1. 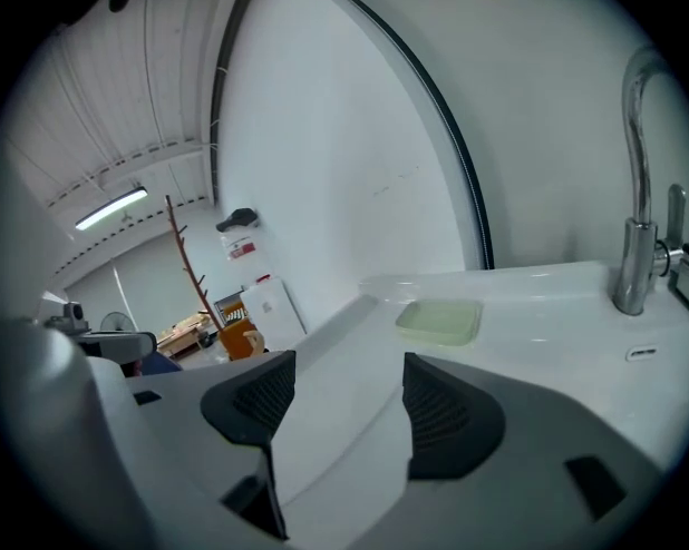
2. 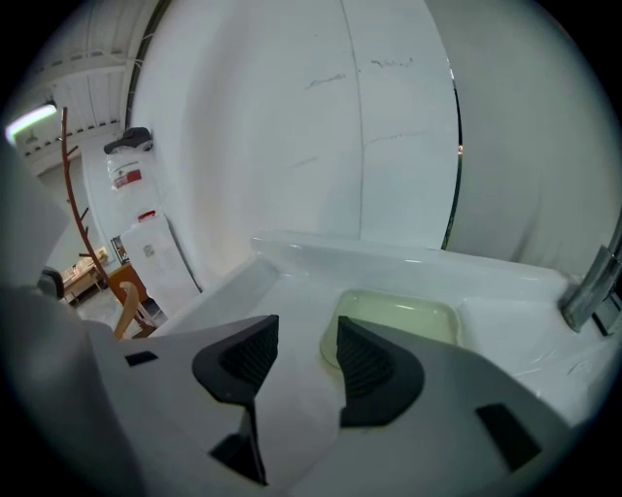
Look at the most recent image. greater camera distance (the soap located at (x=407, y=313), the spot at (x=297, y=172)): the spot at (x=297, y=172)
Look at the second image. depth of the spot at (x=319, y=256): 18.7 cm
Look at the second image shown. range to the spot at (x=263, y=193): 22.2 cm
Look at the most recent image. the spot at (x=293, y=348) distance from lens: 11.5 cm
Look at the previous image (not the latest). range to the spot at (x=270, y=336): 105.4 cm
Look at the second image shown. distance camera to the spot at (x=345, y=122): 12.6 cm
